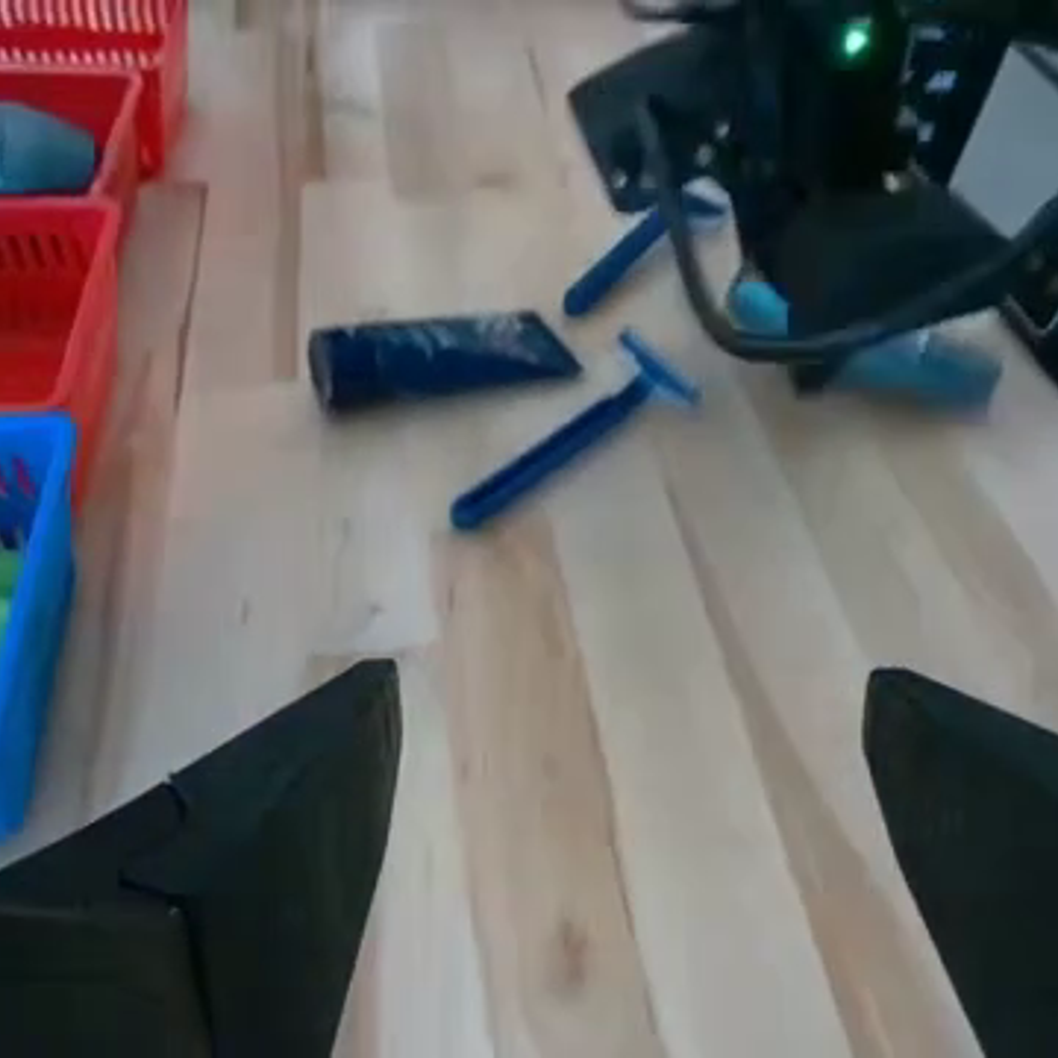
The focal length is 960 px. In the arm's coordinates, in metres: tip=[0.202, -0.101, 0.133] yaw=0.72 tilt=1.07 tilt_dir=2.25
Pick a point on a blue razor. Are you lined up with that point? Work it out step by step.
Blue razor: at (568, 448)
Where the gripper would land if it went straight down: (540, 1048)
Gap right in the image ≈ 0.007 m
Gap up in the image ≈ 0.196 m
Image right, in the arm's axes = (cos(yaw), sin(yaw)) = (cos(0.72), sin(0.72)) = (0.752, 0.659)
Image up, in the arm's axes = (-sin(yaw), cos(yaw)) = (-0.659, 0.752)
Move = gap right × image right + gap up × image up = 0.007 × (0.752, 0.659) + 0.196 × (-0.659, 0.752) = (-0.124, 0.152) m
Target = tip + move = (0.202, -0.101) + (-0.124, 0.152) = (0.078, 0.051) m
Length of the move = √((-0.124)² + 0.152²) = 0.196 m
Lined up (within 0.02 m)? 0.196 ≥ 0.02, so no
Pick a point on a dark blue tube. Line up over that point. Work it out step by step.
Dark blue tube: at (448, 357)
Where the gripper would land if it went straight down: (540, 1048)
Gap right in the image ≈ -0.039 m
Gap up in the image ≈ 0.233 m
Image right, in the arm's axes = (cos(yaw), sin(yaw)) = (cos(0.72), sin(0.72)) = (0.752, 0.659)
Image up, in the arm's axes = (-sin(yaw), cos(yaw)) = (-0.659, 0.752)
Move = gap right × image right + gap up × image up = -0.039 × (0.752, 0.659) + 0.233 × (-0.659, 0.752) = (-0.183, 0.150) m
Target = tip + move = (0.202, -0.101) + (-0.183, 0.150) = (0.019, 0.049) m
Length of the move = √((-0.183)² + 0.150²) = 0.237 m
Lined up before the move (within 0.02 m)? 0.237 ≥ 0.02, so no
